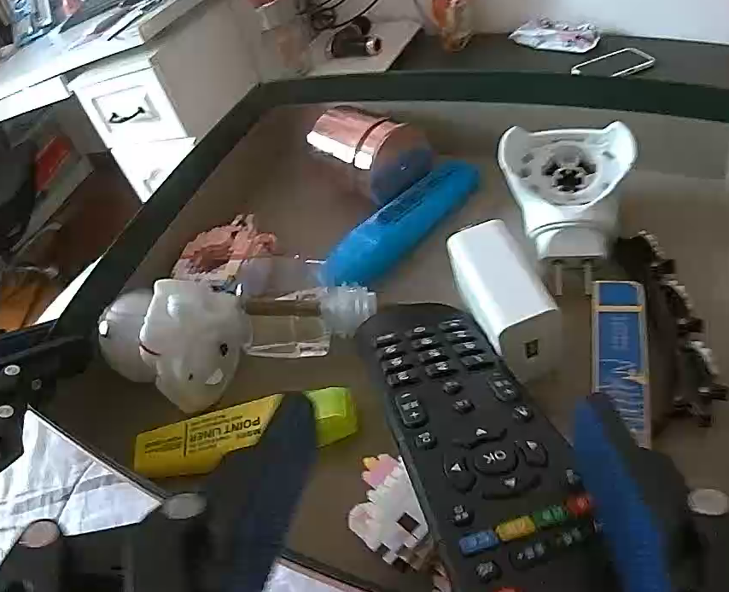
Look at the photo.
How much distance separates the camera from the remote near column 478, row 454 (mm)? 125mm
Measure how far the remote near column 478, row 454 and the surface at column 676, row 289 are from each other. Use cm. 11.4cm
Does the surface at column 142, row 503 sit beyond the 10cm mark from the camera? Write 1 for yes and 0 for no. 1
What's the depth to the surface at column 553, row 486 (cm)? 11.1cm
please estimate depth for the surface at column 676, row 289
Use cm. 17.8cm
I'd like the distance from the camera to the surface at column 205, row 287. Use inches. 8.7in
